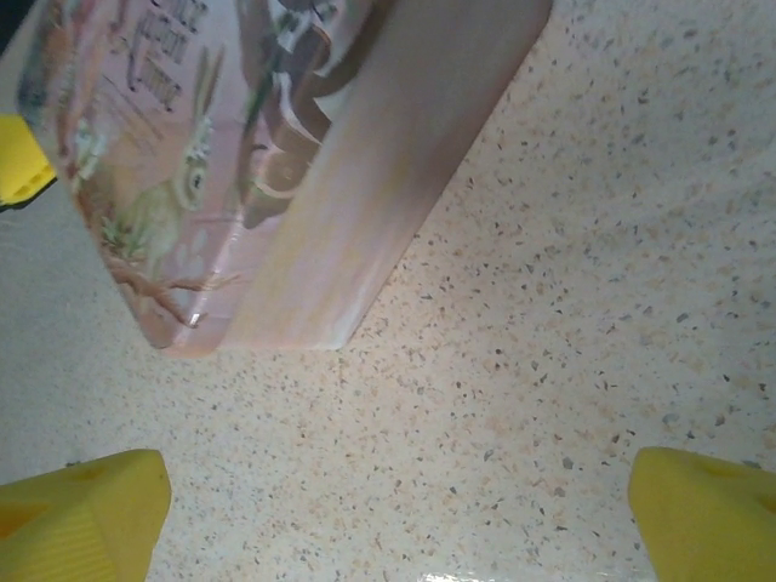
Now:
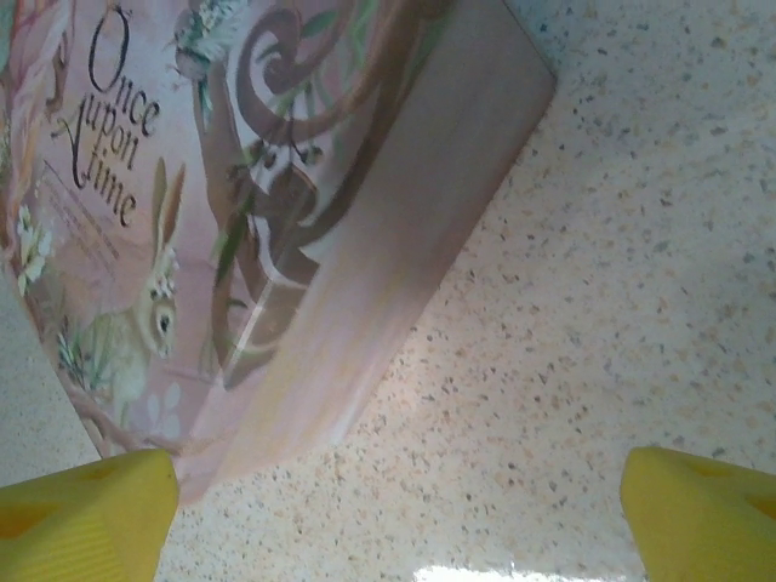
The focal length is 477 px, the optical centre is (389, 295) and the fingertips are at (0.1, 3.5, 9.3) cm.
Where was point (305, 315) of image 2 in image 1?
[317, 174]
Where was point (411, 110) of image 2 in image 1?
out of view
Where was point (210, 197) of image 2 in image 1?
[243, 67]
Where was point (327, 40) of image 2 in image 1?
out of view
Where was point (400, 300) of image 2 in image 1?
[405, 195]
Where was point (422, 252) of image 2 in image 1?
[426, 148]
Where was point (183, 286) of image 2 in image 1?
[215, 146]
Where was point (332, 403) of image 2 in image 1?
[338, 291]
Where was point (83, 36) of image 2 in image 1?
out of view
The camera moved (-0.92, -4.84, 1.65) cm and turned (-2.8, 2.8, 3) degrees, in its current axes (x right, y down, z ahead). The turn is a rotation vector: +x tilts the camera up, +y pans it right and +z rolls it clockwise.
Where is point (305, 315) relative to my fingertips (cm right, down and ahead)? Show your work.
Match in image 1: (317, 174)
Lens distortion: small
Without the rotation = (317, 174) rotated by (2.8, -2.8, -3) degrees = (285, 152)
Disparity in y = 152 - 315 = -163 px
Pixels from centre = 152 - 295 = -143 px
Depth = (focal length × move down - pixels from centre × move ahead) / disparity = (477 × (-4.84) - (-143) × 1.65) / (-163) = (-2308.68 - (-235.95)) / (-163) = -2072.73 / (-163) = 12.7 cm
Right of the camera = (x - centre x) × depth / focal length = (305 - 389) × 12.7 / 477 = -2.2 cm
Down from the camera = (y - centre y) × depth / focal length = (315 - 295) × 12.7 / 477 = 0.5 cm
From the fingertips = (right, down, depth) - fingertips = (-2.2, 0.5, 12.7) - (0.1, 3.5, 9.3) = (-2.3, -3.0, 3.4) cm
Is that point where the fingertips would close? no
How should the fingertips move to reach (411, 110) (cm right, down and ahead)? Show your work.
Match in image 1: out of view, so can't triangulate
Depth ≈ 11.0 cm
Right of the camera = (x - centre x) × depth / focal length = (411 - 389) × 11.0 / 477 = 0.5 cm
Down from the camera = (y - centre y) × depth / focal length = (110 - 295) × 11.0 / 477 = -4.3 cm
From the fingertips = (right, down, depth) - fingertips = (0.5, -4.3, 11.0) - (0.1, 3.5, 9.3) = (0.4, -7.8, 1.7) cm
Is that point where the fingertips would close? no
